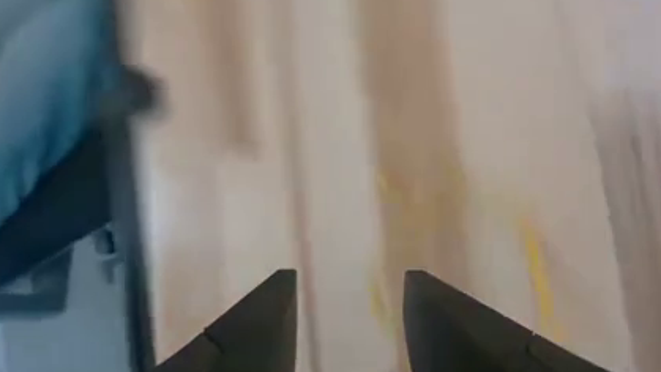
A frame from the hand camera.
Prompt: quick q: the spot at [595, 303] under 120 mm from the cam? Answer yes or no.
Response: no

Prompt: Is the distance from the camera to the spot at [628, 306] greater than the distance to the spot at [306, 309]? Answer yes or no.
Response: no

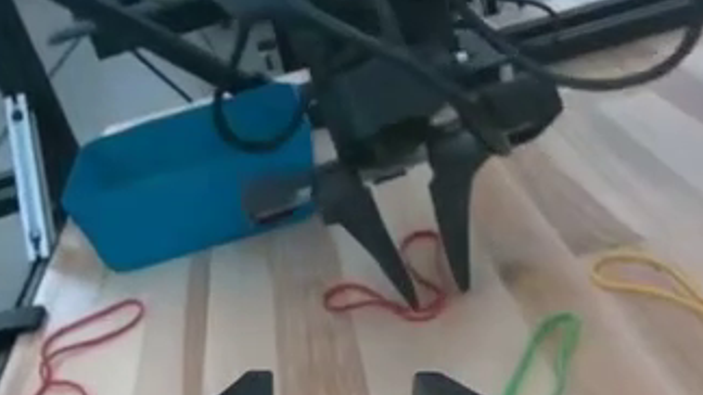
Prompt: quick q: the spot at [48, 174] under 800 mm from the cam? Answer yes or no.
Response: yes

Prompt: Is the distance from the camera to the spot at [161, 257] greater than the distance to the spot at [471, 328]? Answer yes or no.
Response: yes

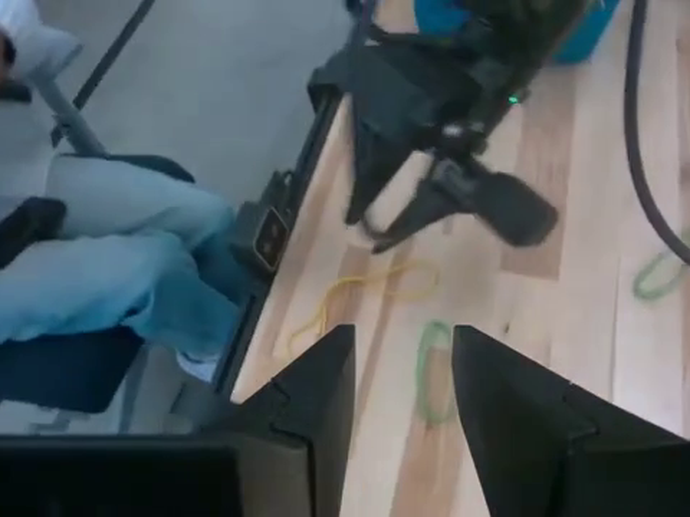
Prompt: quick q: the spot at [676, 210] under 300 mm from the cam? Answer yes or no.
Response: no

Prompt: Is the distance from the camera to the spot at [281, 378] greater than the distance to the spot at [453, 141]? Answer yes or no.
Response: no

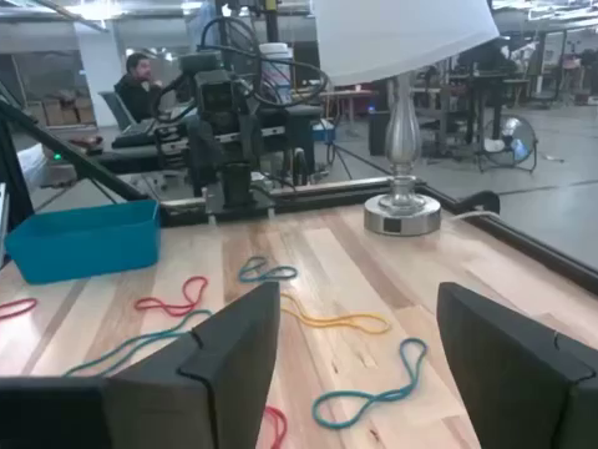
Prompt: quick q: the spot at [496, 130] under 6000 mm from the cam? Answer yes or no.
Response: yes

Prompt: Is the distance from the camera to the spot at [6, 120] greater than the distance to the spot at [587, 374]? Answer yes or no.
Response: yes

